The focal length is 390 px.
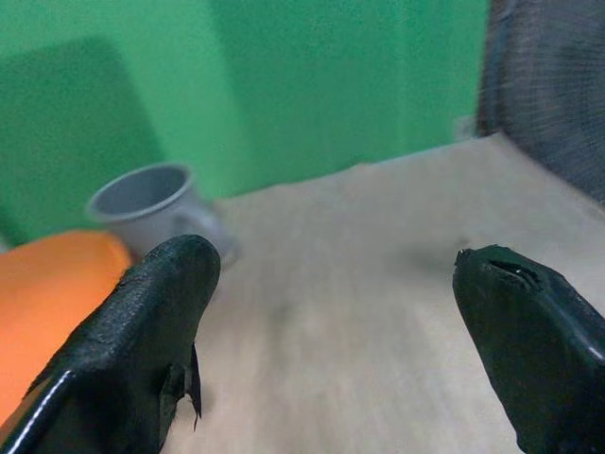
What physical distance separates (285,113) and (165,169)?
127 mm

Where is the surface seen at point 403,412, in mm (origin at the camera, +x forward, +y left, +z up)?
(193, -50, -92)

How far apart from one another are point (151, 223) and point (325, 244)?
0.444 feet

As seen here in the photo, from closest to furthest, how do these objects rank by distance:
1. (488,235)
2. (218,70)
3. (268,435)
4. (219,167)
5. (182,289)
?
1. (182,289)
2. (268,435)
3. (488,235)
4. (218,70)
5. (219,167)

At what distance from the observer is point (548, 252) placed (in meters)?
0.271

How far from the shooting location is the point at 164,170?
1.032ft

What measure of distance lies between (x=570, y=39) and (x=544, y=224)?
25.9 cm

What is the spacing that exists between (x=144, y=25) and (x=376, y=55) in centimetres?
20.4

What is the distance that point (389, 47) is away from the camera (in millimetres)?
350

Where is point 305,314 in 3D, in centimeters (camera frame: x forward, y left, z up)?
(25.8, 0.0, -5.6)

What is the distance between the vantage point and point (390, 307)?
0.250 metres

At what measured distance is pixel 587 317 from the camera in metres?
0.063

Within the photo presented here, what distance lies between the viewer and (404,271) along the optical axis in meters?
0.276

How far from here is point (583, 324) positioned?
0.202 ft

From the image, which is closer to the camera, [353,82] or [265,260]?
[265,260]

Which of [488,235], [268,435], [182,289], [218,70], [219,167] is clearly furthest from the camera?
[219,167]

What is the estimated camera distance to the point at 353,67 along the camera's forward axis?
0.355m

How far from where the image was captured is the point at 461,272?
0.314 ft

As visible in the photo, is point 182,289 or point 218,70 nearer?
point 182,289

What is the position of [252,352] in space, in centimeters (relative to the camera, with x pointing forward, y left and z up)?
(24.0, 3.3, -7.6)

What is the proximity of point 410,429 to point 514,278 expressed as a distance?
14.1cm

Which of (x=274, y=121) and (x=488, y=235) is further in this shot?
(x=274, y=121)

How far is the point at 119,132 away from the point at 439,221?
0.296 m
